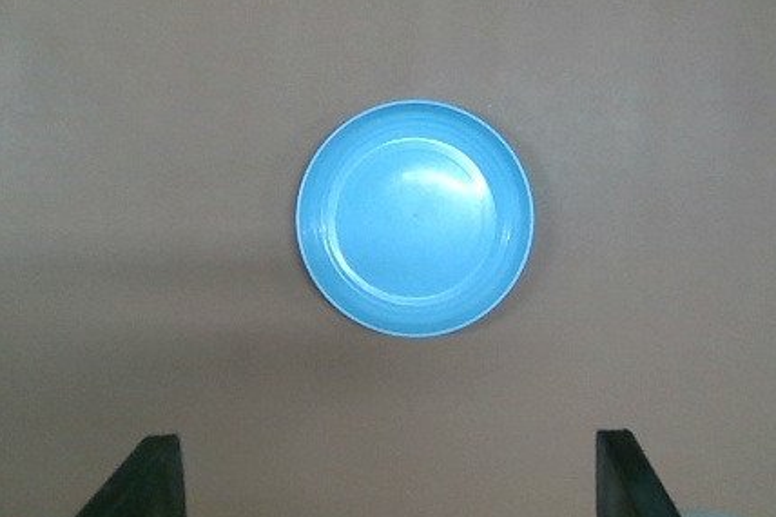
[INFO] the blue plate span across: 197 mm
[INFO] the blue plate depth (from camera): 603 mm
